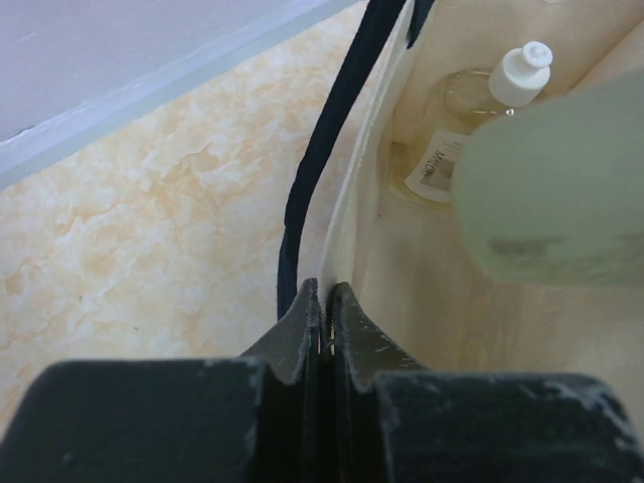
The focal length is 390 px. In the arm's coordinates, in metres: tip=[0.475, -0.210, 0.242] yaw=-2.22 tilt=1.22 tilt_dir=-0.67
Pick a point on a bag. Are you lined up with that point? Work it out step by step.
Bag: pixel (459, 321)
Where the gripper would land if it went straight down: (323, 346)
Gap right in the image ≈ 0.127 m
Gap up in the image ≈ 0.023 m
Image right, in the arm's axes = (cos(yaw), sin(yaw)) = (cos(-2.22), sin(-2.22)) = (-0.605, -0.797)
Image up, in the arm's axes = (-sin(yaw), cos(yaw)) = (0.797, -0.605)
Move = gap right · image right + gap up · image up = 0.127 · (-0.605, -0.797) + 0.023 · (0.797, -0.605) = (-0.059, -0.115) m
Goal = tip + move = (0.475, -0.210) + (-0.059, -0.115) = (0.416, -0.325) m
Distance to move = √((-0.059)² + (-0.115)²) = 0.129 m
Lined up (within 0.02 m)? 0.129 ≥ 0.02, so no
